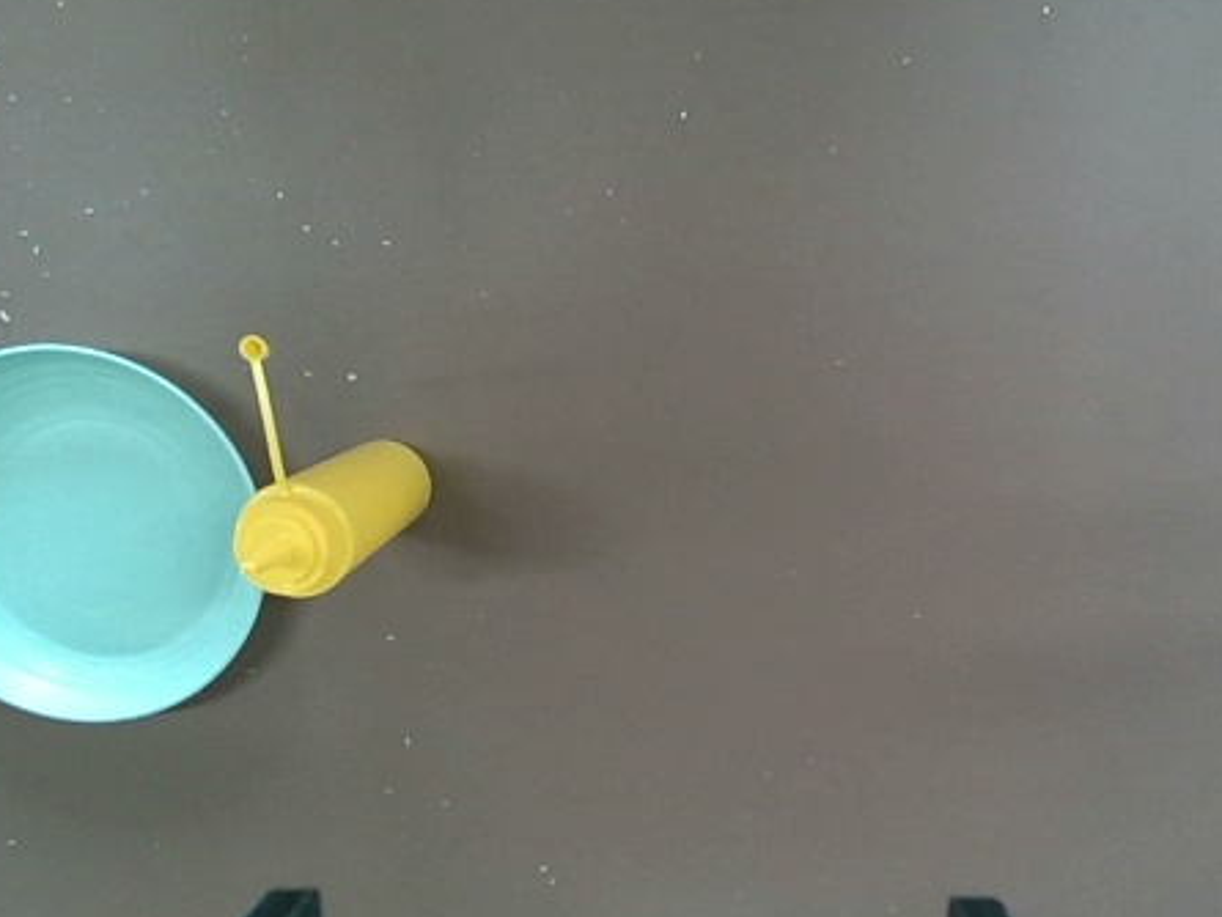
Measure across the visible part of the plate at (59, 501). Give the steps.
Real span ≈ 19.8 cm
Opposite edges: (55, 346), (76, 722)
Apparent span = √((76 − 55)² + (722 − 346)²) = 377 px
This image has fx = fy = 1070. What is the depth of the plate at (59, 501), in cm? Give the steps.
Depth = focal length × real span ÷ apparent span = 1070 × 19.8 ÷ 377 = 56.2 cm
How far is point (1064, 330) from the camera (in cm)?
55.3
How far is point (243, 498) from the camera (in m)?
0.548
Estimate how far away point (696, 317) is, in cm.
54.7
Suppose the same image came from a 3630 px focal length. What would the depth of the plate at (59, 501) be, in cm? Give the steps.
Depth = focal length × real span ÷ apparent span = 3630 × 19.8 ÷ 377 = 190.6 cm
